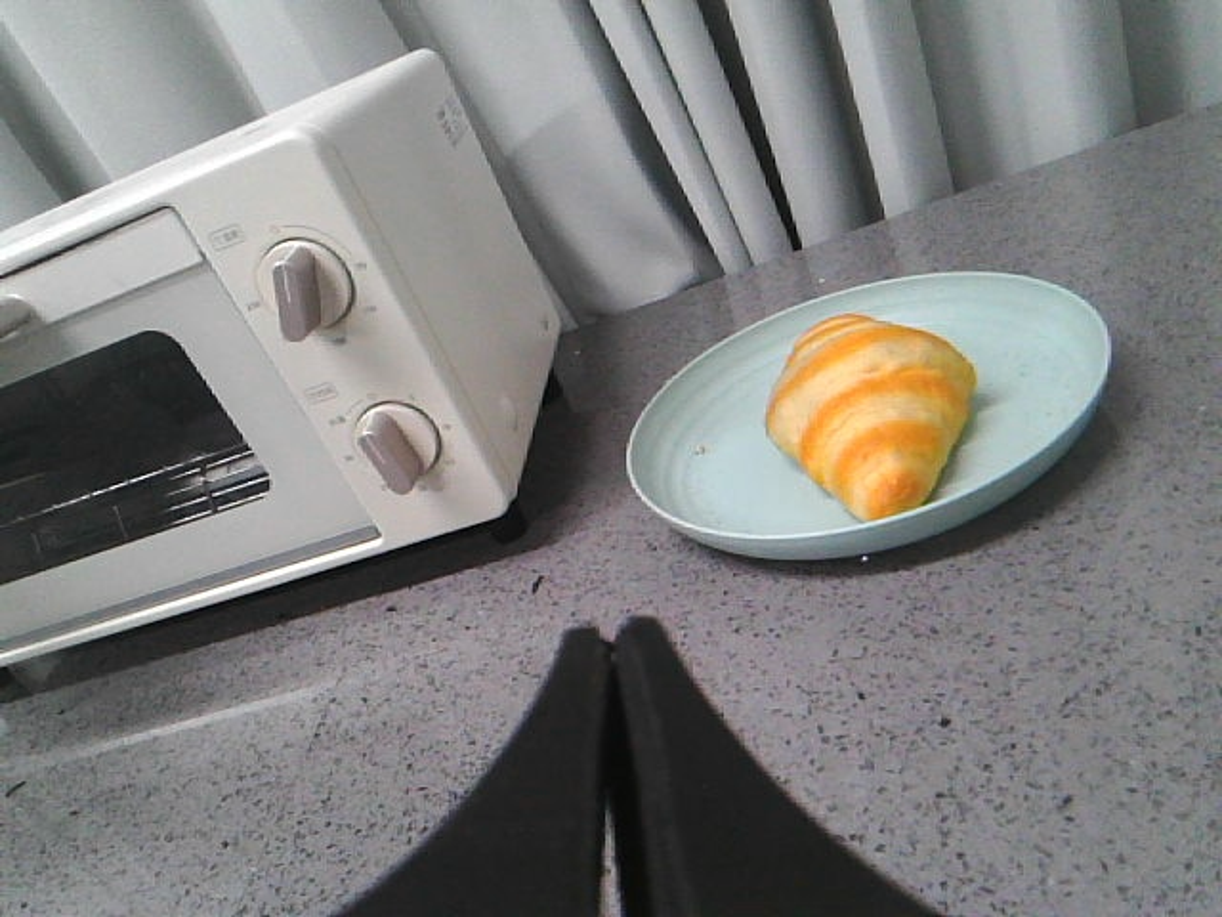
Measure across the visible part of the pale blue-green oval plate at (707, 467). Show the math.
Actual span ≈ 19.0 cm
Edges: (631, 478), (1107, 359)
Span in pixels = sqrt((1107 - 631)^2 + (478 - 359)^2) = 491 px
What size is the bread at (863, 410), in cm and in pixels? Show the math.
Actual span ≈ 7.7 cm
Edges: (783, 370), (949, 453)
Span in pixels = sqrt((949 - 783)^2 + (453 - 370)^2) = 186 px
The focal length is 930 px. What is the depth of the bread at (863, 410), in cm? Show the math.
Distance = focal length * actual span / span in pixels = 930 * 7.7 / 186 = 38.5 cm
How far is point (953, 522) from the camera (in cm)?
31.9
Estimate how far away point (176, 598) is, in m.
0.448
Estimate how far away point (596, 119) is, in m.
0.613
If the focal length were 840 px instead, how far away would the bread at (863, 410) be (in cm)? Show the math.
Distance = focal length * actual span / span in pixels = 840 * 7.7 / 186 = 34.8 cm
